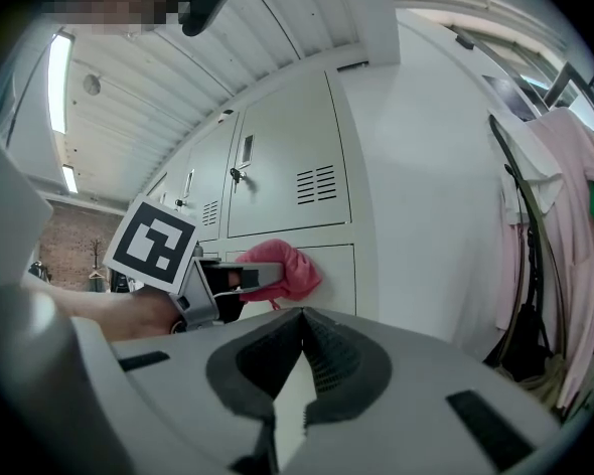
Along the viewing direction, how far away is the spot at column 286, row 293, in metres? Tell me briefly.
Its depth is about 0.221 meters.
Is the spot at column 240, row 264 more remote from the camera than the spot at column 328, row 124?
no
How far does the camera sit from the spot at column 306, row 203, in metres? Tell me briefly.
Roughly 0.249 meters.
